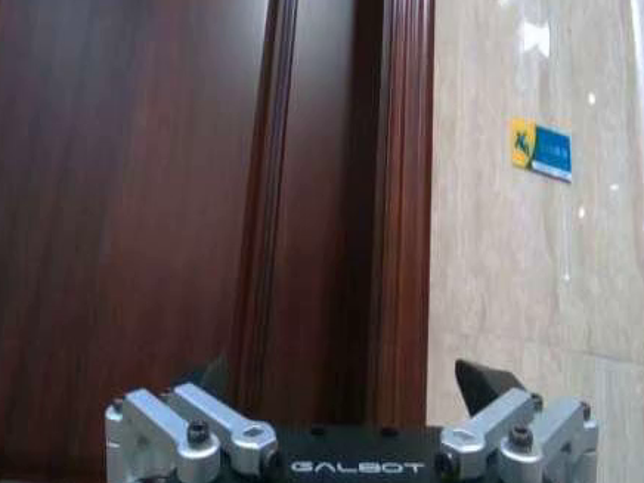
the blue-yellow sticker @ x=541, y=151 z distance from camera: 75.3 cm
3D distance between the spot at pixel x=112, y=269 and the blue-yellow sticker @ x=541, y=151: 63.8 cm
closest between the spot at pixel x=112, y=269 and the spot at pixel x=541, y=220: The spot at pixel x=112, y=269
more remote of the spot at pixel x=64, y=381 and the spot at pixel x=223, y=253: The spot at pixel x=223, y=253
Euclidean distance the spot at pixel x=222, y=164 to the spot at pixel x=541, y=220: 47.8 cm
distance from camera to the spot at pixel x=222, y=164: 67.7 cm
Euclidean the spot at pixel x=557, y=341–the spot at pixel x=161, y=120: 60.7 cm
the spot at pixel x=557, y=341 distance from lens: 69.7 cm
